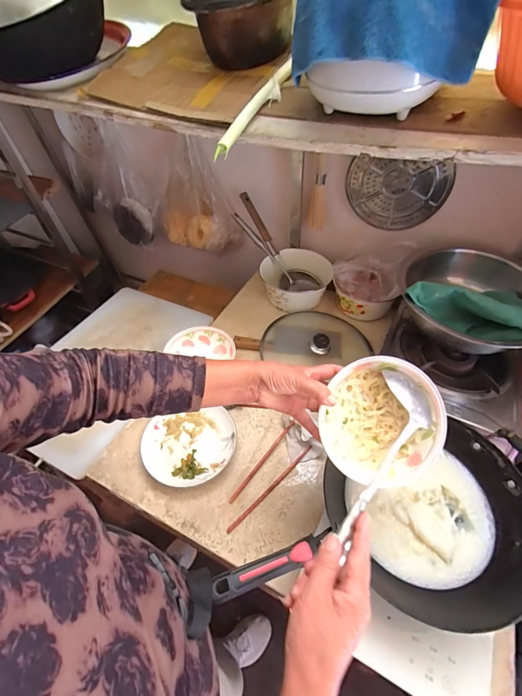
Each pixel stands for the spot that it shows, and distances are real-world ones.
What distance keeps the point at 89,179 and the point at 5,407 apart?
122.0cm

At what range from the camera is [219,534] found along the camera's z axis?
0.607 metres

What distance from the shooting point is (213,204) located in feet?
3.529

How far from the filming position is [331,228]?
0.938 m

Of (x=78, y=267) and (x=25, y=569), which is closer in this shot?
(x=25, y=569)

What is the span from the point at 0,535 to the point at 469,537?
633 mm

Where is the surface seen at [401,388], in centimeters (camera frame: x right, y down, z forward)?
(18.3, 5.2, 42.6)

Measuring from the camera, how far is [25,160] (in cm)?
119.9

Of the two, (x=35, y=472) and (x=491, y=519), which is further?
(x=491, y=519)

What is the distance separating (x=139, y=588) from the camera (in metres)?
0.306

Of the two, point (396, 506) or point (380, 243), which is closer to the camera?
point (396, 506)

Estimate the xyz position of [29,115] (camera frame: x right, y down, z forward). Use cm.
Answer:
(-76.7, -77.0, 108.6)

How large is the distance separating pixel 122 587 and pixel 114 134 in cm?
118.3

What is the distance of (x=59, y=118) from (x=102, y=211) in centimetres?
29.4

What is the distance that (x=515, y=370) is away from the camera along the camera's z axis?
0.714 metres

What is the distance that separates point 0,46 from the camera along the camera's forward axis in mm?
675

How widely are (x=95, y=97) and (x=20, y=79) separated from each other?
0.658ft

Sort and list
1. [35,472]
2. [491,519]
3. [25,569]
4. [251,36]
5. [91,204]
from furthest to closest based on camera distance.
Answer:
[91,204] > [251,36] > [491,519] > [35,472] > [25,569]

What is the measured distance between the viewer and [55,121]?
110.5 cm

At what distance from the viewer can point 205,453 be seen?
0.697 metres

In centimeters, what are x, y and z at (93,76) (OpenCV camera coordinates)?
(-38.3, -62.0, 74.9)

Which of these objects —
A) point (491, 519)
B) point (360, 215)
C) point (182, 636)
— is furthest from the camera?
point (360, 215)

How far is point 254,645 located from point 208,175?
4.823 feet
